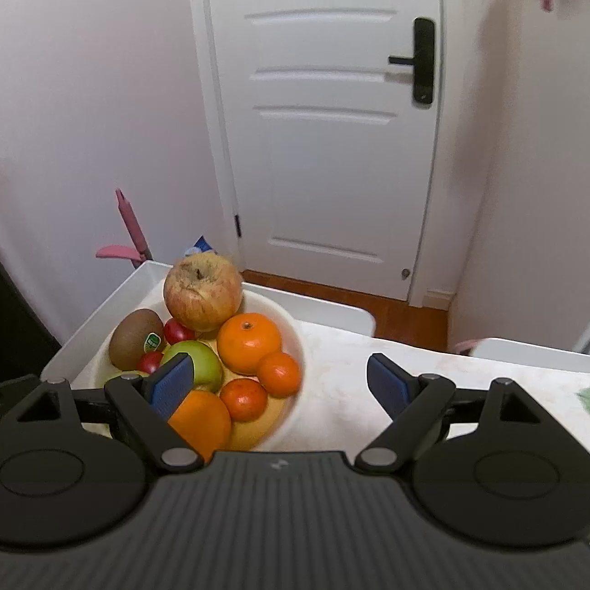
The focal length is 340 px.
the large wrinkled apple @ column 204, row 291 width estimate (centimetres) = 7.0
